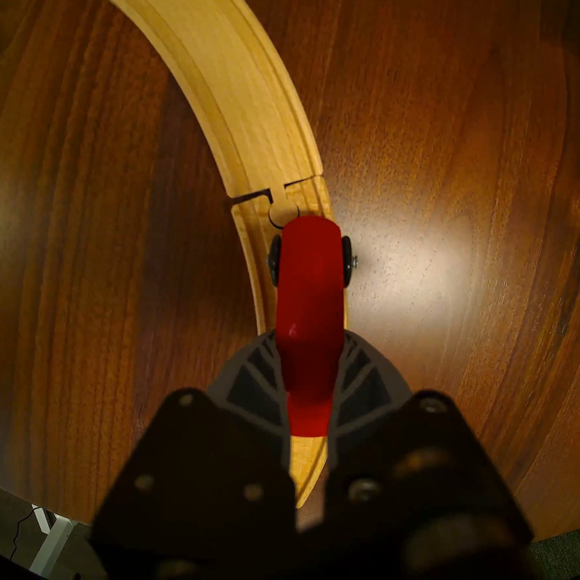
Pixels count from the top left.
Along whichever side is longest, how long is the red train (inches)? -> Maybe 3.2 inches.
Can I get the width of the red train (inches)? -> About 0.9 inches.
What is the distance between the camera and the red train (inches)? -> Maybe 4.2 inches.
